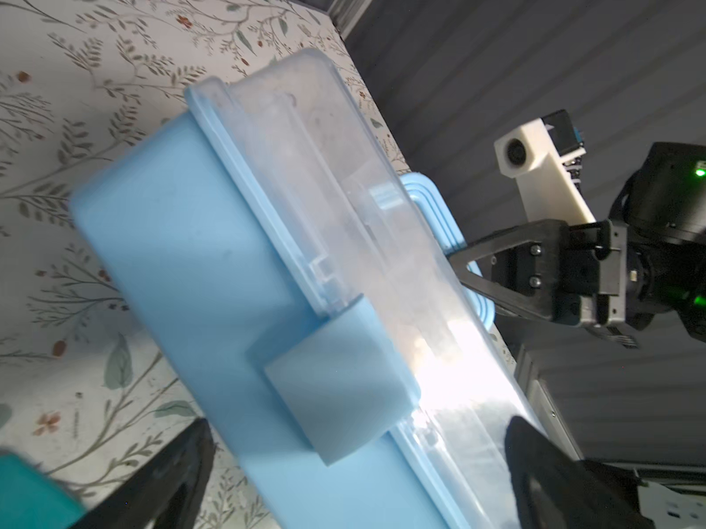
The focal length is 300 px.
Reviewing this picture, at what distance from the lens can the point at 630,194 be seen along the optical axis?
231 millimetres

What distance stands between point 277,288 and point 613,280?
20.5 cm

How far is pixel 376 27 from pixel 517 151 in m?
0.509

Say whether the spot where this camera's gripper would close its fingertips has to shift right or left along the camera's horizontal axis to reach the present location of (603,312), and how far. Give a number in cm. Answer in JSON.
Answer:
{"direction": "right", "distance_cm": 15.7}

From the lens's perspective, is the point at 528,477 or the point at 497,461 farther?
the point at 497,461

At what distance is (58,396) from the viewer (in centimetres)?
17.2

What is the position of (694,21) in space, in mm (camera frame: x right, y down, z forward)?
(424, -282, 360)

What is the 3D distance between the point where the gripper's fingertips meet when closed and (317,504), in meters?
0.035

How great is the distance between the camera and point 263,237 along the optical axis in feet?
0.326

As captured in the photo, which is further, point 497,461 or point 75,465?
point 75,465

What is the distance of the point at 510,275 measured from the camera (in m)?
0.225

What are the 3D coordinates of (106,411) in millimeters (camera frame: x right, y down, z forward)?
(-148, 83, 182)

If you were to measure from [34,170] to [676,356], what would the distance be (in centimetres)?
82.0

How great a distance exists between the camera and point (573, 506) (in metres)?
0.064

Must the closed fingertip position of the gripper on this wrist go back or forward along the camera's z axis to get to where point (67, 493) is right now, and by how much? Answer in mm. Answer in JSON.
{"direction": "forward", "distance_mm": 67}

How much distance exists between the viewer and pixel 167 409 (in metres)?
0.201

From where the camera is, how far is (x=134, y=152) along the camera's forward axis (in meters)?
0.098

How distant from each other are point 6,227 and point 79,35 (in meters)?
0.169

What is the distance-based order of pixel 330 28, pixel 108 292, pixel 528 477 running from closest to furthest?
pixel 528 477 < pixel 108 292 < pixel 330 28

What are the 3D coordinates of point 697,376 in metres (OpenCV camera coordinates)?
(0.562, 0.170, 0.472)

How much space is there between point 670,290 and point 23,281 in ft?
1.456

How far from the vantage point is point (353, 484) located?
0.107 meters

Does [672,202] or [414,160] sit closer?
[672,202]

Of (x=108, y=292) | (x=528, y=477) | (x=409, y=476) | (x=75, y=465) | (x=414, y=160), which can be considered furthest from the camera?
(x=414, y=160)

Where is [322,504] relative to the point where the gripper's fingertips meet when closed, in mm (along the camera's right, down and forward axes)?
(-12, 30, 13)

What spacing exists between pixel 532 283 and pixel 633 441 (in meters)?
0.627

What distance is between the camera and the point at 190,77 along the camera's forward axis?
304 mm
